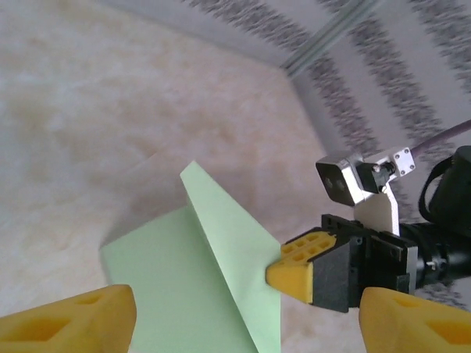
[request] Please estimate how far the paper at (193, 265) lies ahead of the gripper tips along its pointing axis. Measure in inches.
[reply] 5.4 inches.
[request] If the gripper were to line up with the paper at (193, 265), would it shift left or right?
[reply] Left.
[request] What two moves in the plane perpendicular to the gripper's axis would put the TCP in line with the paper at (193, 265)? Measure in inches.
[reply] 1.8 inches to the left, 3.9 inches down.
